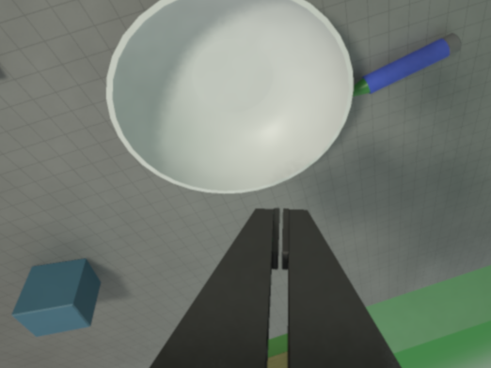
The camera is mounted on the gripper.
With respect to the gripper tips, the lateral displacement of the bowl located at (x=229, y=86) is 0.04m to the left.
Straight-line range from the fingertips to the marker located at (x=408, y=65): 0.19m.
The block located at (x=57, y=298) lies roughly 0.30m from the fingertips.
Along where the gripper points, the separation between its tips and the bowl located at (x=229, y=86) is 0.14m.
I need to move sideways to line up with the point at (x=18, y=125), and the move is 0.19m to the left.
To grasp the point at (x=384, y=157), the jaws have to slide right.
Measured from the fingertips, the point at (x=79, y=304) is 0.30m away.
